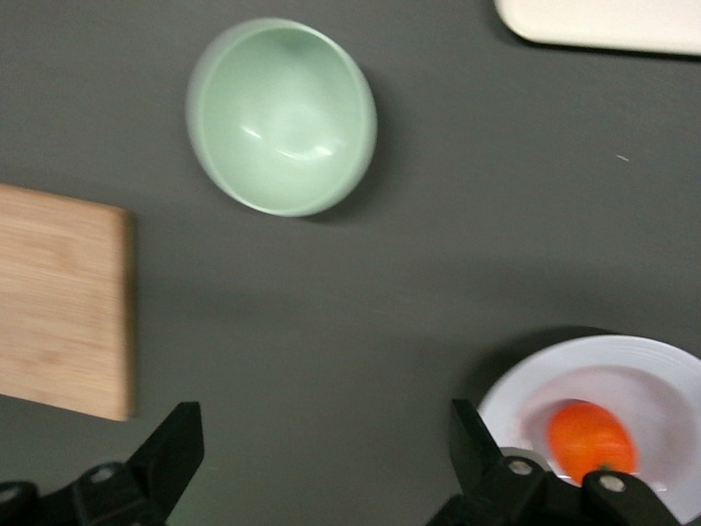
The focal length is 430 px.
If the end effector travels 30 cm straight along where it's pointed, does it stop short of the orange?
no
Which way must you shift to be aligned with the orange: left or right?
right
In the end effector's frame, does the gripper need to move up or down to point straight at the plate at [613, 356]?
down
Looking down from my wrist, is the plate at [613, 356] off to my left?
no
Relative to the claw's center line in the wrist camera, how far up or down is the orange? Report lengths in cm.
10.3 cm down
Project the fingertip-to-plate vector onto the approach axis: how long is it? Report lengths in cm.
19.6 cm
